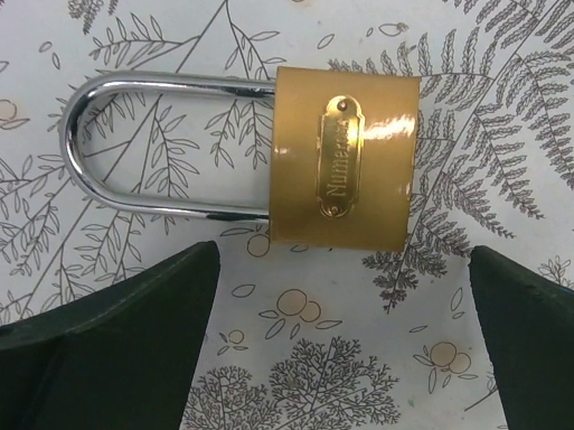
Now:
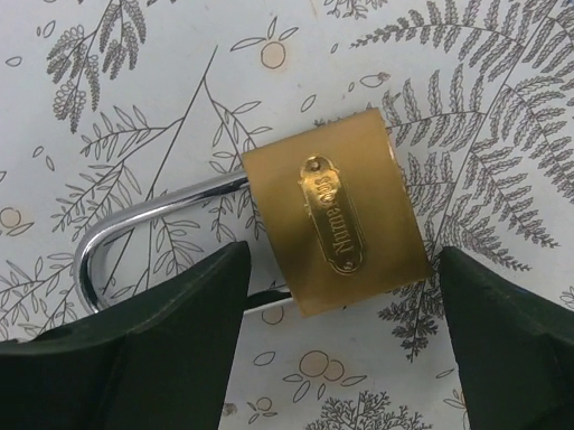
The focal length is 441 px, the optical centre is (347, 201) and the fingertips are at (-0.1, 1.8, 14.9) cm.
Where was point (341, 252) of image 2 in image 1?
[332, 195]
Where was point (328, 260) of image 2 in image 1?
[317, 198]
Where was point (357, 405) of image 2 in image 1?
[328, 350]
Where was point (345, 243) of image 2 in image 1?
[339, 188]
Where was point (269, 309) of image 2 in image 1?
[253, 239]
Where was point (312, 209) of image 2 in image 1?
[322, 145]
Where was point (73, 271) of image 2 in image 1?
[62, 174]
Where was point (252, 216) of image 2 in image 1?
[253, 145]
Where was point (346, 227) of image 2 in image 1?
[346, 174]
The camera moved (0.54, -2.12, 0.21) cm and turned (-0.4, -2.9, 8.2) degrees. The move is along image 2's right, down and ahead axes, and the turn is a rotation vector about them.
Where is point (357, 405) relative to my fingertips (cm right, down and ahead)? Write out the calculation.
Match in image 1: (328, 350)
Lens distortion: small
Without the rotation = (328, 350) rotated by (0.4, 2.9, -8.2) degrees = (371, 346)
Shift in y = 346 − 405 = -59 px
Pixels from centre = 346 − 201 = 145 px
Depth = (focal length × move down − pixels from centre × move ahead) / shift = (441 × (-2.12) − 145 × 0.21) / (-59) = (-934.92 − 30.45) / (-59) = -965.37 / (-59) = 16.4 cm
Right of the camera = (x − centre x) × depth / focal length = (357 − 347) × 16.4 / 441 = 0.4 cm
Down from the camera = (y − centre y) × depth / focal length = (405 − 201) × 16.4 / 441 = 7.6 cm
From the fingertips = (right, down, depth) − fingertips = (0.4, 7.6, 16.4) − (-0.1, 1.8, 14.9) = (0.5, 5.8, 1.5) cm
Between the fingers? no
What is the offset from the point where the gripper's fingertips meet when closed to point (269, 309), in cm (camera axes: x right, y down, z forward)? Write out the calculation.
Match in image 1: (253, 239)
Lens distortion: small
Without the rotation = (253, 239) rotated by (0.4, 2.9, -8.2) degrees = (282, 247)
Shift in y = 247 − 309 = -62 px
Pixels from centre = 247 − 201 = 46 px
Depth = (focal length × move down − pixels from centre × move ahead) / shift = (441 × (-2.12) − 46 × 0.21) / (-62) = (-934.92 − 9.66) / (-62) = -944.58 / (-62) = 15.2 cm
Right of the camera = (x − centre x) × depth / focal length = (269 − 347) × 15.2 / 441 = -2.7 cm
Down from the camera = (y − centre y) × depth / focal length = (309 − 201) × 15.2 / 441 = 3.7 cm
From the fingertips = (right, down, depth) − fingertips = (-2.7, 3.7, 15.2) − (-0.1, 1.8, 14.9) = (-2.6, 1.9, 0.3) cm
Between the fingers? maybe
